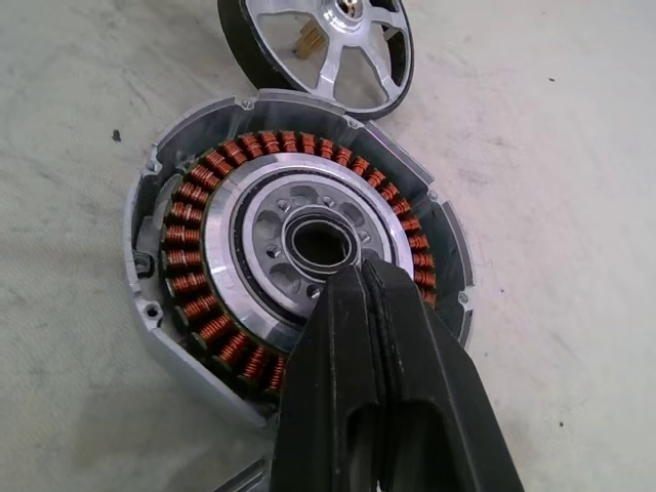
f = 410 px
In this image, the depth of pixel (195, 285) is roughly 9.2 centimeters.
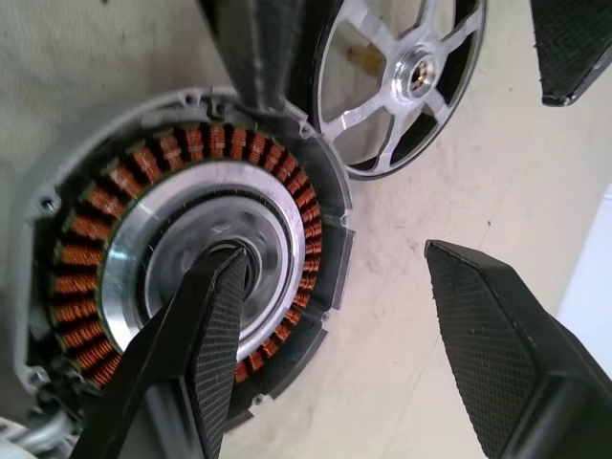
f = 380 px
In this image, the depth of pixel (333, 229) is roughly 13.9 centimeters.
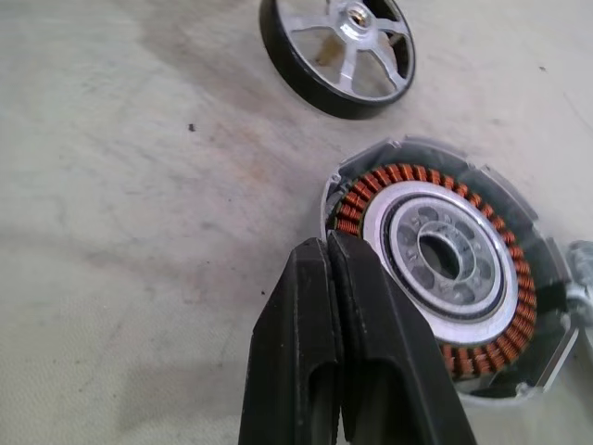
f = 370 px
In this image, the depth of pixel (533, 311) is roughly 12.2 centimeters.
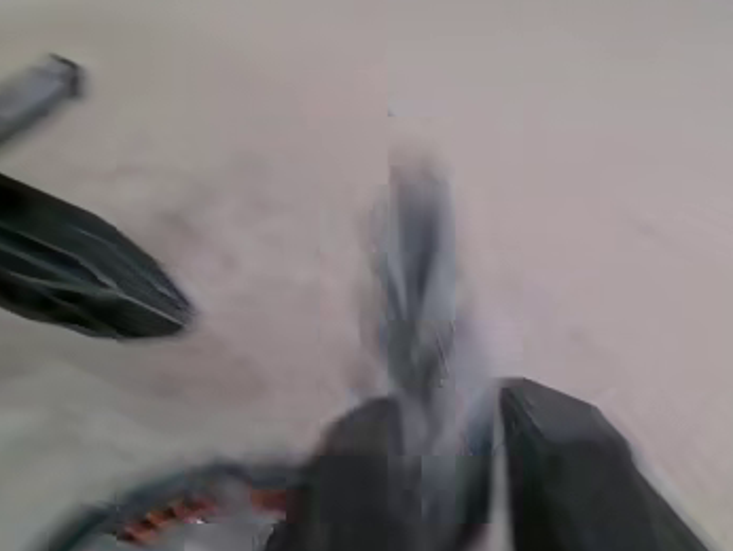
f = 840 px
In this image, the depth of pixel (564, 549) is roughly 6.8 centimeters.
